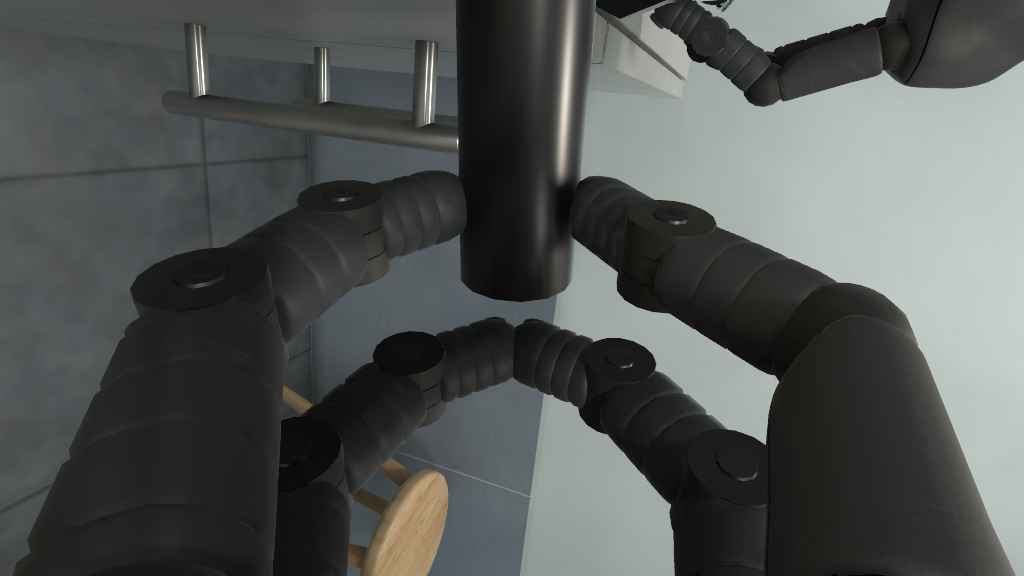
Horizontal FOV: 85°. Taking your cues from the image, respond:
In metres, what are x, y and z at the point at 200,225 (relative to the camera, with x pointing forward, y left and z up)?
(1.010, 0.561, 0.113)

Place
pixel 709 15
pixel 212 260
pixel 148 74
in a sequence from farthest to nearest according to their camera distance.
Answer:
pixel 148 74 > pixel 709 15 > pixel 212 260

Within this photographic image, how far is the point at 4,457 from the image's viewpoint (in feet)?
2.59

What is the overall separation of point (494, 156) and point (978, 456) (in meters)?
1.15

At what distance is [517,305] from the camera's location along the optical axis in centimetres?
114.3

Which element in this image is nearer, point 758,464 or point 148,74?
point 758,464

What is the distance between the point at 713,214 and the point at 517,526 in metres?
0.82

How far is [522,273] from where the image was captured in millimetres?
120

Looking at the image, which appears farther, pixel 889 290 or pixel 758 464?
pixel 889 290

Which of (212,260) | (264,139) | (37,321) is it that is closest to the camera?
(212,260)

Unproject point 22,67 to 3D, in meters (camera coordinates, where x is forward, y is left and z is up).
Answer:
(0.715, 0.624, 0.281)

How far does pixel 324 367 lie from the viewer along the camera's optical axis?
1.38m

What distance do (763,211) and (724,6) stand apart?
1.939ft

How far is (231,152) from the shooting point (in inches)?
40.97

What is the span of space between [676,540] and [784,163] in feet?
3.09

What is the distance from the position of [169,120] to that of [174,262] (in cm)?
101.3

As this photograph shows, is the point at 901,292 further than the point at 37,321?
Yes

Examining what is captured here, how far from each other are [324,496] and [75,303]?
0.97m

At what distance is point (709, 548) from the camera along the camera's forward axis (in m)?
0.09

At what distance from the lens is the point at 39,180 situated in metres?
0.76

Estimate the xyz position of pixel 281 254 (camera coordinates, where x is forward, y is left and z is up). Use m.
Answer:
(0.087, 0.036, 0.005)

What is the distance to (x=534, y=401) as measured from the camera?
1.19 m

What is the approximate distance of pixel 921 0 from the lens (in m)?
0.22
